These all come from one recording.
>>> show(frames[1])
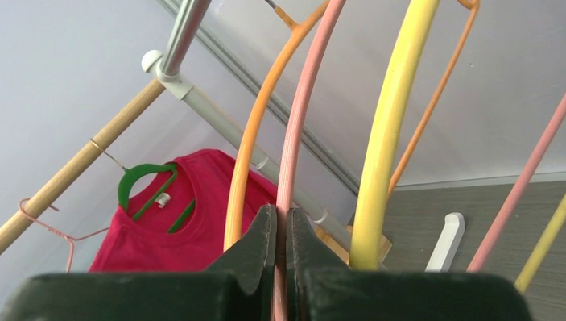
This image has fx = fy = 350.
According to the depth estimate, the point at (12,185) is 26 in from the camera.
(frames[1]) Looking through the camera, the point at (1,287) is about 25 in away.
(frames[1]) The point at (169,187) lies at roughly 26 in from the camera.
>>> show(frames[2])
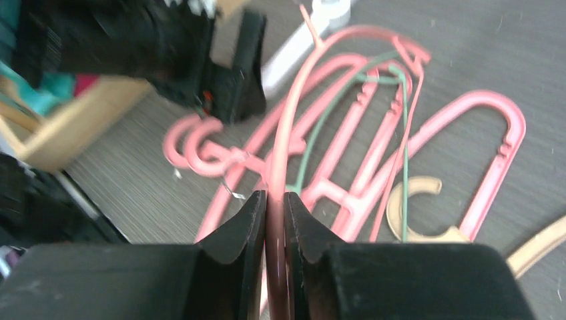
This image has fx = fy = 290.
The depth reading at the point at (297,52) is 16 in.
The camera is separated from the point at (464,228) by 11 in.
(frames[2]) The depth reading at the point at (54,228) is 13 in.
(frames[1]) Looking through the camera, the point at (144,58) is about 16 in away.
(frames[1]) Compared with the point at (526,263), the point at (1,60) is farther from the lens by 7 in.
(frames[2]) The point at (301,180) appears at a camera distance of 13 in.
